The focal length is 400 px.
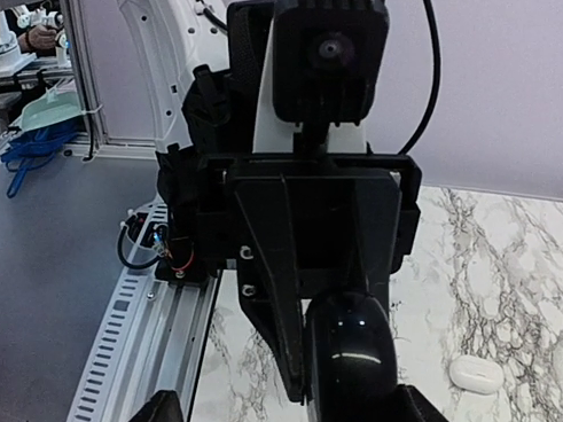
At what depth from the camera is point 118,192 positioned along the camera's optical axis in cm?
59.9

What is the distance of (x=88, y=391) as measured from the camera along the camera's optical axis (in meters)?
0.357

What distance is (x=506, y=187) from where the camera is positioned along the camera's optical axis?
28.31 inches

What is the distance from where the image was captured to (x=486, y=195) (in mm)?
638

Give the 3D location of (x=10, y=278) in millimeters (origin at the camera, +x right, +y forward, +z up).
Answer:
(-376, 456, -93)

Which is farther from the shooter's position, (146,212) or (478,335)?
(146,212)

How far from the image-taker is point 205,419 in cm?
35.0

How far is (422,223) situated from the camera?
0.578m

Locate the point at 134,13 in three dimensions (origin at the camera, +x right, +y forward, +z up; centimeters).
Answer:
(-14.9, 34.9, 20.1)

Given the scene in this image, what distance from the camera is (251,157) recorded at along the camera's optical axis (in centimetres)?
17.0

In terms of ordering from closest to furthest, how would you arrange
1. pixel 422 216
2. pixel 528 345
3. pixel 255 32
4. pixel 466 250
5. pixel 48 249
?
pixel 255 32, pixel 528 345, pixel 48 249, pixel 466 250, pixel 422 216

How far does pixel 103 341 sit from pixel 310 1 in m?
0.425

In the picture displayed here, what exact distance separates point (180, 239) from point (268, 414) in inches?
9.79

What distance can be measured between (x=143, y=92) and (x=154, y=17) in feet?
1.109

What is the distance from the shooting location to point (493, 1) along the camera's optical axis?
1.613 feet

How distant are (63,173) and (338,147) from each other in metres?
0.615

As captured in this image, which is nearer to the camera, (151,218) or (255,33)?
(255,33)

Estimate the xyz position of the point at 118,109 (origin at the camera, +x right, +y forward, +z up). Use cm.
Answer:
(-29.7, 66.4, 18.5)

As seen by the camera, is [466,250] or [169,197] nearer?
[169,197]

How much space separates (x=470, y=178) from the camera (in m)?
0.711

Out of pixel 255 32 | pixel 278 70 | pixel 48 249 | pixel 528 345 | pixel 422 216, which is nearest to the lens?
pixel 278 70

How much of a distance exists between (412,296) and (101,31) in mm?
624

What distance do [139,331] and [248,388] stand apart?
0.467 feet
